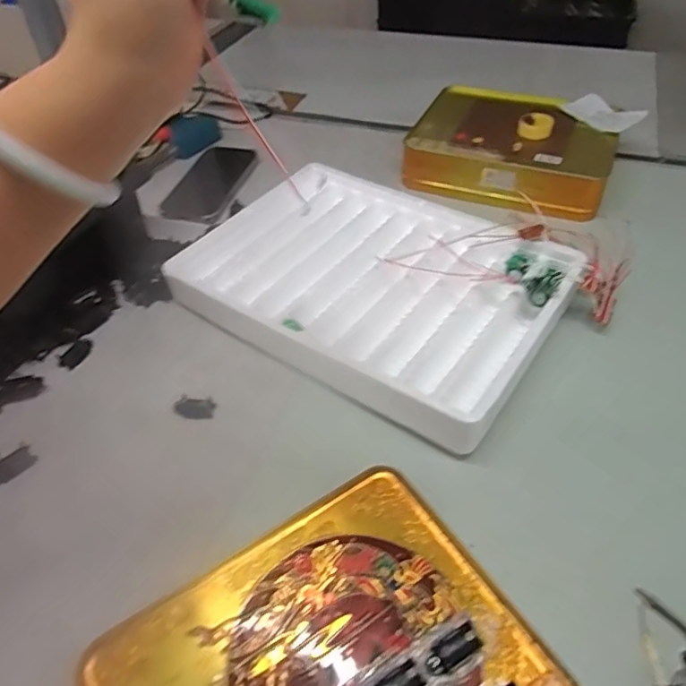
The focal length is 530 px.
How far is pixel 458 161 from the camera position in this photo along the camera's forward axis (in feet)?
2.09

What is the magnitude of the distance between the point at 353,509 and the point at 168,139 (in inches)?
24.84

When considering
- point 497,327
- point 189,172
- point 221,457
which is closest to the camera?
point 221,457

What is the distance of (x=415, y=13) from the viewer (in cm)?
198.1

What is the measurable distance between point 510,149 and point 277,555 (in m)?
0.53

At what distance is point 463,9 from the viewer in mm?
1952

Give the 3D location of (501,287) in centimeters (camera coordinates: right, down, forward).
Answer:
(15.0, -5.2, 50.1)

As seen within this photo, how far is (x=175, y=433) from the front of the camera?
44.2 cm

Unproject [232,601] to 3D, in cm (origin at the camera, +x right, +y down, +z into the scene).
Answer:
(-7.0, 16.4, 33.6)

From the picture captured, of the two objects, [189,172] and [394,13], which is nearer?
[189,172]

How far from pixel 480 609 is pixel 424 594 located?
0.04m

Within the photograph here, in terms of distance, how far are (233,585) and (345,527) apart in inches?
3.22

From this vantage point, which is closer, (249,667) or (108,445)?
(249,667)

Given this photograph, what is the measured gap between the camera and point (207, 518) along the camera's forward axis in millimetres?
389

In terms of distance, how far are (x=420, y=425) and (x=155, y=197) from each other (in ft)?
1.55

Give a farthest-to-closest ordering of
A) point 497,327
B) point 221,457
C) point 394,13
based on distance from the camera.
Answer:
point 394,13, point 497,327, point 221,457

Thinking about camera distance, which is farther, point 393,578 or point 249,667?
point 393,578

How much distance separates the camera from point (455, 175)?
0.64m

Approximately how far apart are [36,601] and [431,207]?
1.636ft

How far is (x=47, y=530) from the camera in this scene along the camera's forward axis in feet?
1.27

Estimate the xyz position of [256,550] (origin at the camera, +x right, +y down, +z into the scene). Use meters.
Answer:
(-0.059, 0.140, 0.359)

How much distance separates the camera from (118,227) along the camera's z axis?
577 mm

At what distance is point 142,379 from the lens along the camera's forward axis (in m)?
0.49
